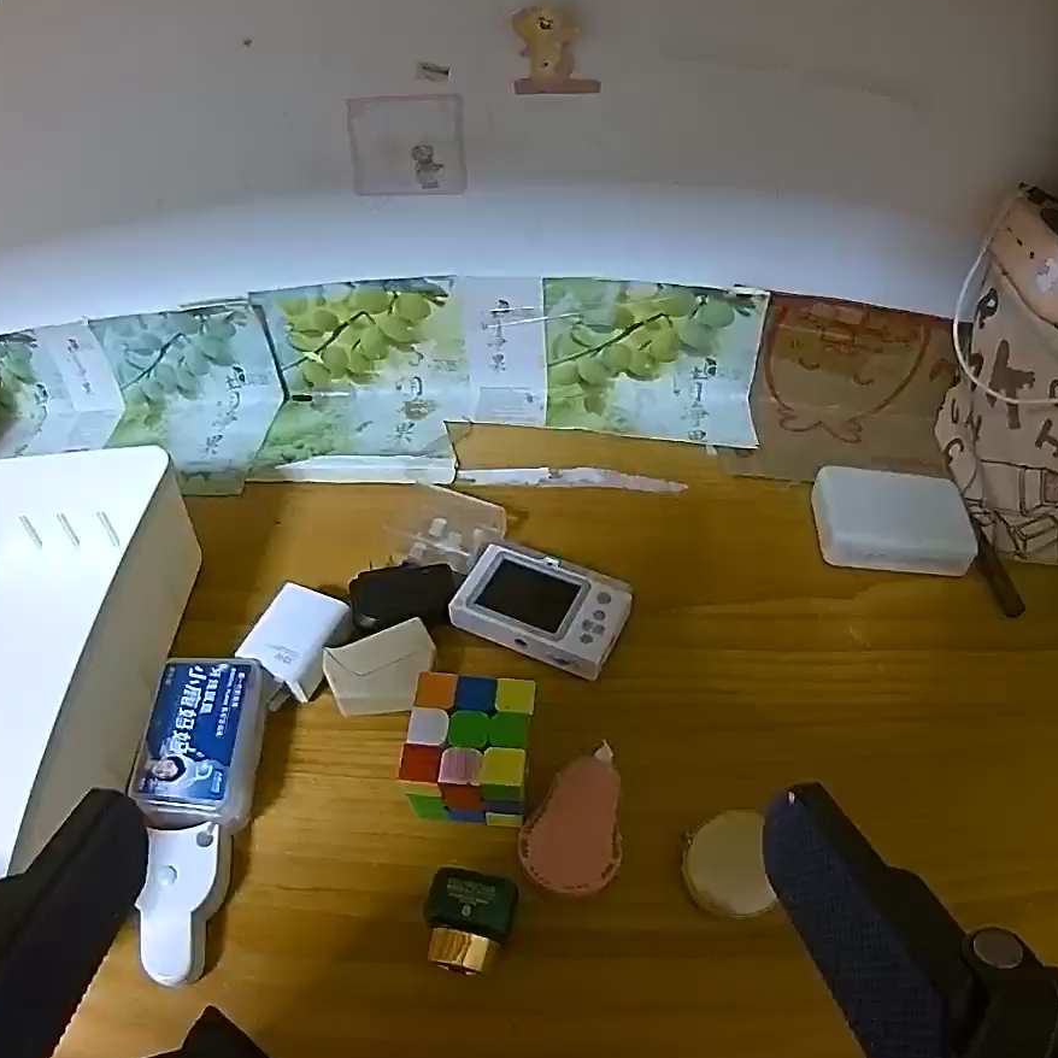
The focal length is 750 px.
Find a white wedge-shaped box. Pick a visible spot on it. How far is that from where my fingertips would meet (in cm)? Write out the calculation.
Where the fingertips would meet: at (465, 783), depth ≈ 12.9 cm
White wedge-shaped box: at (382, 668), depth ≈ 38.6 cm
Forward = object depth - fingertip depth = 38.6 - 12.9 = 25.7 cm
Right of the fingertips ≈ -4.1 cm
Down from the fingertips ≈ 1.0 cm
Total distance = sqrt(forward^2 + right^2 + down^2) = sqrt(25.7^2 + (-4.1)^2 + 1.0^2) = 26.0 cm
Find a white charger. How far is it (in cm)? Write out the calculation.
Position in the image: (298, 644)
Edge pixels: (272, 676), (331, 595)
Apparent size = sqrt((331 - 272)^2 + (676 - 595)^2) = 100 px
Physical size ≈ 5.7 cm
Distance = focal length * physical size / apparent size = 750 * 5.7 / 100 = 42.8 cm
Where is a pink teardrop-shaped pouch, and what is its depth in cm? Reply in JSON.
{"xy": [577, 830], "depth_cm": 33.0}
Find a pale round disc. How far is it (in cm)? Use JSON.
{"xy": [732, 863], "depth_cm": 31.1}
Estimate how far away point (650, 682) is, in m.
0.393
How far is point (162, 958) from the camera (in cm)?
30.1
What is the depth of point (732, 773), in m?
0.354
